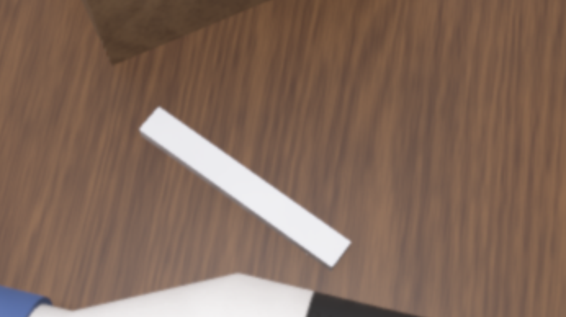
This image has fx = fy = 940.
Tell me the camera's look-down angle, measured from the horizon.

68 deg

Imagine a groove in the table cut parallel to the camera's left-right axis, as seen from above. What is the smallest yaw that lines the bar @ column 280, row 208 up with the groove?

37 deg

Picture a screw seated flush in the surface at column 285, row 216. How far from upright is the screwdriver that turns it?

0 deg

